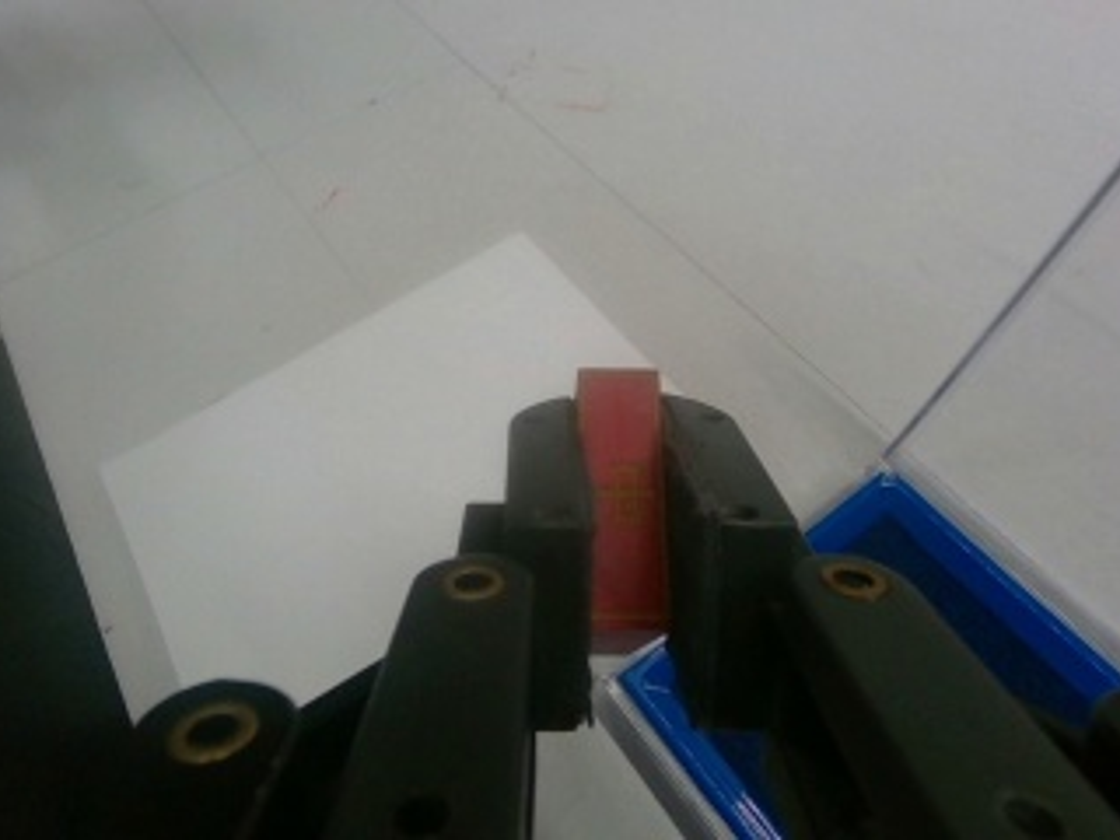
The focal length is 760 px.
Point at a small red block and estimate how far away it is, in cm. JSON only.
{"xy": [621, 498], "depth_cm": 9.5}
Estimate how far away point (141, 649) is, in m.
0.191
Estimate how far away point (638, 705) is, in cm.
15.8
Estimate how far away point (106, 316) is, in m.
0.253
